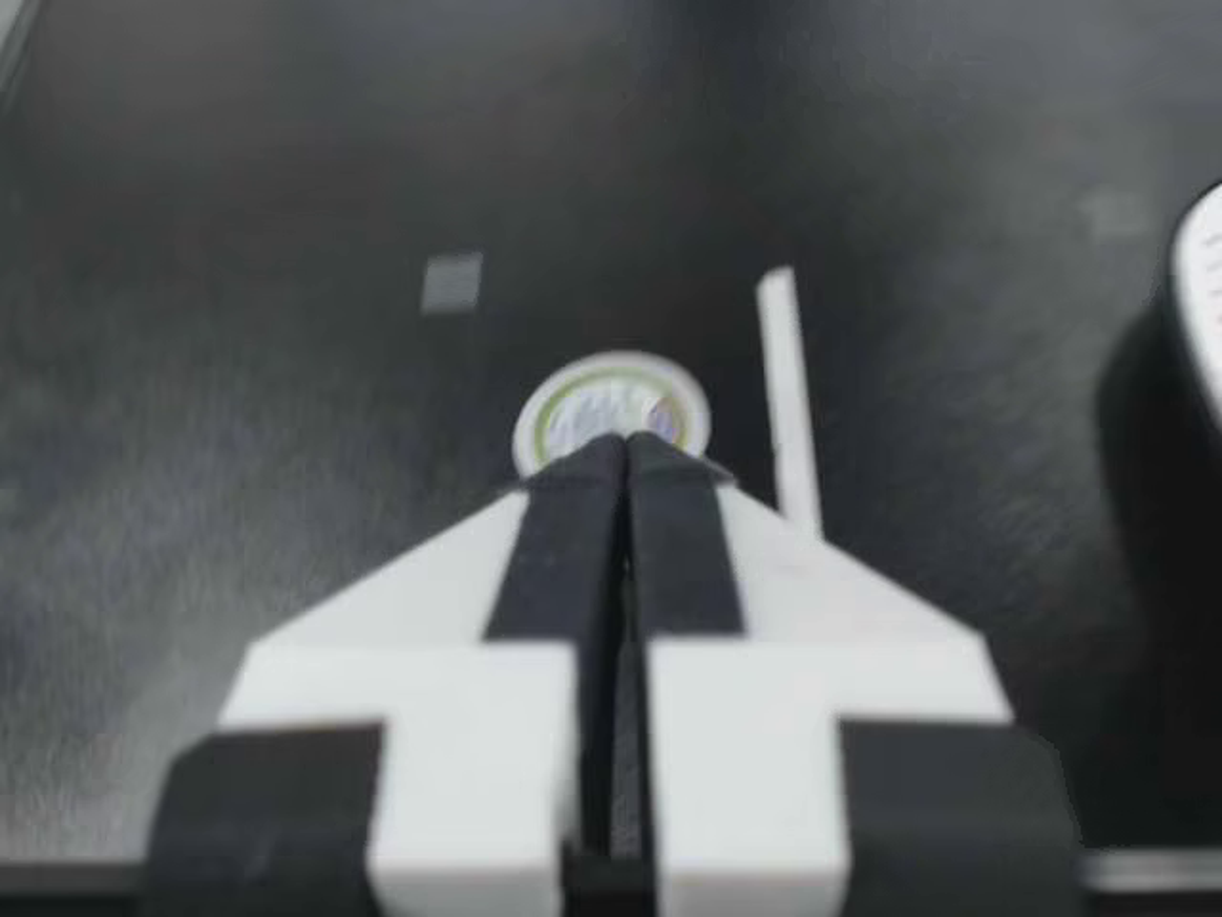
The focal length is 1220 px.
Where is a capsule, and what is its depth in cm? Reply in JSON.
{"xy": [611, 409], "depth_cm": 36.1}
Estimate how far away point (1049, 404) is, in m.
0.345
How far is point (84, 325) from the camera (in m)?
0.417
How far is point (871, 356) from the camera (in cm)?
36.5
